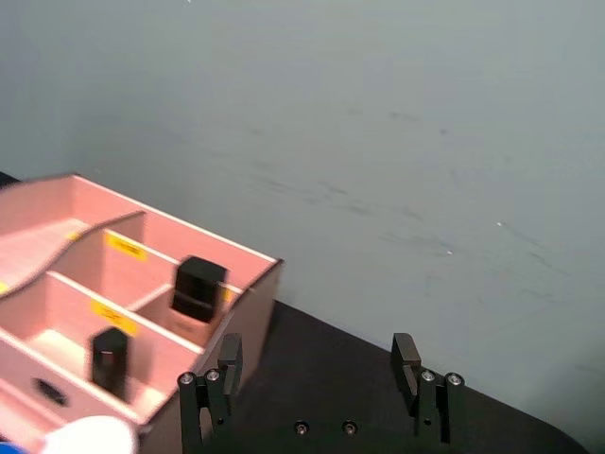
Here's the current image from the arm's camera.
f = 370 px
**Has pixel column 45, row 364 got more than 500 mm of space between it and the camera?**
no

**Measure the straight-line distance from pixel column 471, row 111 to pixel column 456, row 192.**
89 mm

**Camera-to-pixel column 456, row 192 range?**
422 mm

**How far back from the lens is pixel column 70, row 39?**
560 mm

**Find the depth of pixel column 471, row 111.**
393 mm

